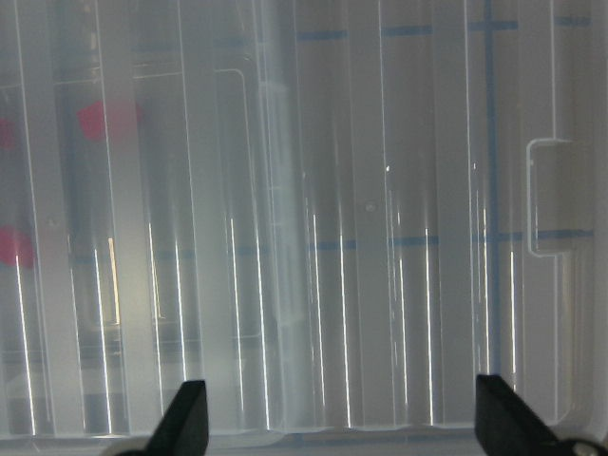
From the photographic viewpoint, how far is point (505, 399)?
0.127m

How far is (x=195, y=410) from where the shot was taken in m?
0.129

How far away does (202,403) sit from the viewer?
0.457ft

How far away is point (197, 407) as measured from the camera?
0.132 metres

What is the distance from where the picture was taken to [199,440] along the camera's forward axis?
0.136 m

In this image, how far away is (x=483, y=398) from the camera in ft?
0.455
